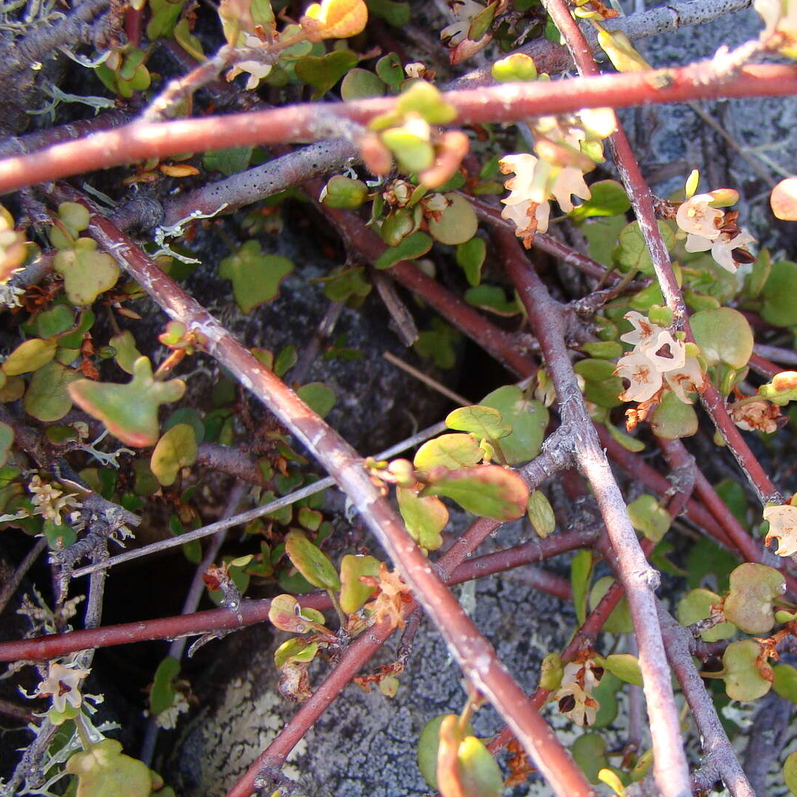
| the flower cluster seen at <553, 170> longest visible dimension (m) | 0.013 |
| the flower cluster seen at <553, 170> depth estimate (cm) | 11.1 |
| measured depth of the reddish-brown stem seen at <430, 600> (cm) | 10.7 |
